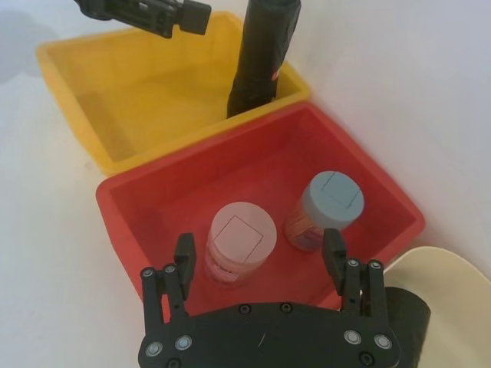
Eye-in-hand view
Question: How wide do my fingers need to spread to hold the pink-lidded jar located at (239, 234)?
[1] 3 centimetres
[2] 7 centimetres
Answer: 2

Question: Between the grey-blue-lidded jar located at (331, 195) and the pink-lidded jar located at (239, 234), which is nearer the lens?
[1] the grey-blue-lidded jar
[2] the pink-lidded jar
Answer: 2

